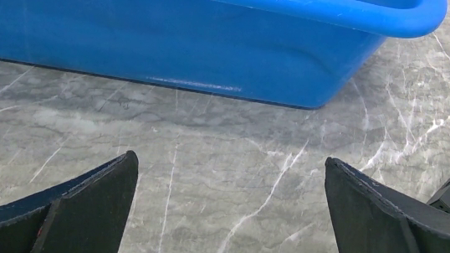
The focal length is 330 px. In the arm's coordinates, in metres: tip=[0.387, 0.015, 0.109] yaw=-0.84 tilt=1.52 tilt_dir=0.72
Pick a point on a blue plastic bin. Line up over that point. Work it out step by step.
Blue plastic bin: pixel (61, 7)
Spot straight below the gripper: (215, 231)
Gap right in the picture ≈ -0.113 m
Gap up in the picture ≈ 0.109 m
Picture right, in the arm's axes = (cos(yaw), sin(yaw)) = (cos(-0.84), sin(-0.84)) = (0.667, -0.745)
Picture up, in the arm's axes = (-sin(yaw), cos(yaw)) = (0.745, 0.667)
Move = gap right × picture right + gap up × picture up = -0.113 × (0.667, -0.745) + 0.109 × (0.745, 0.667) = (0.006, 0.157) m
New position = tip + move = (0.387, 0.015) + (0.006, 0.157) = (0.393, 0.172) m
Length of the move = √(0.006² + 0.157²) = 0.157 m
Lined up before the move (within 0.02 m)? 0.157 ≥ 0.02, so no
